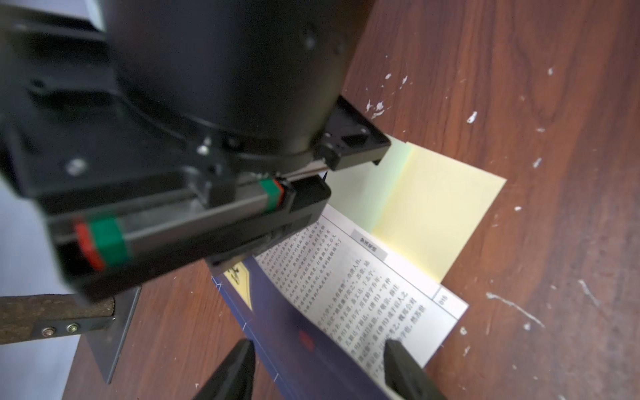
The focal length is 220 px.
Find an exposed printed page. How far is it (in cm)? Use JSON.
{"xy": [358, 290], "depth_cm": 16.0}
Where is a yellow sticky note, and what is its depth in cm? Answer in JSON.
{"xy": [441, 199], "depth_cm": 14.3}
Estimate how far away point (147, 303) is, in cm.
30.6
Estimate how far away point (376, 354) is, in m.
0.146
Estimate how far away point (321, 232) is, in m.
0.185
